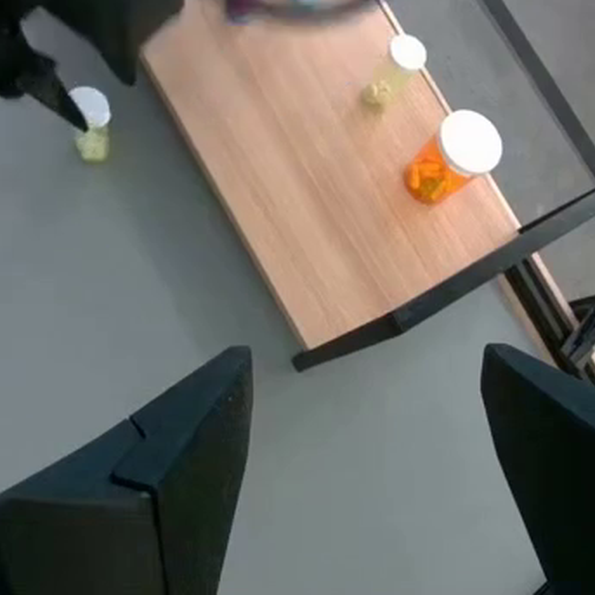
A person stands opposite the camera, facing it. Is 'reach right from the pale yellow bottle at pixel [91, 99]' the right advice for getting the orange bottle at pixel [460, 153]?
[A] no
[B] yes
A
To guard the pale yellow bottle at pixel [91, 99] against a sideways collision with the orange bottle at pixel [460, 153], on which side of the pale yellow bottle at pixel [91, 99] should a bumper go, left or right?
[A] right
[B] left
A
